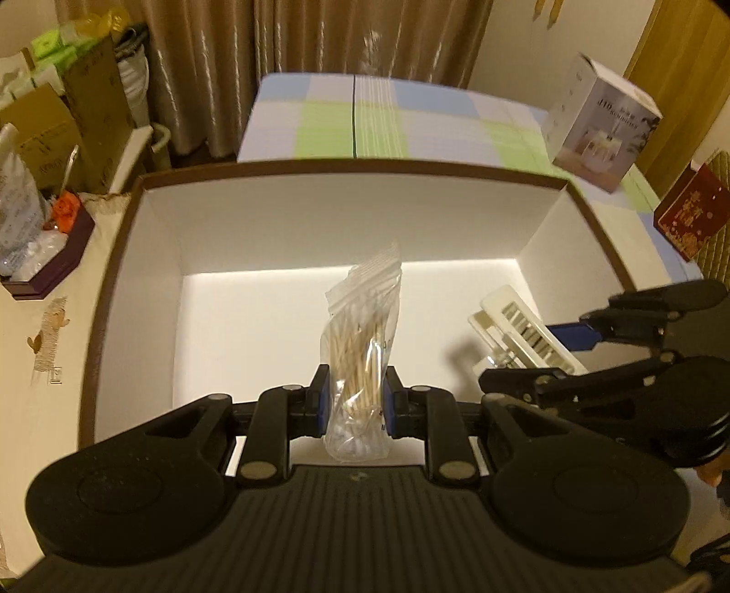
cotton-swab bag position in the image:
x=361, y=356
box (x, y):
x=347, y=167
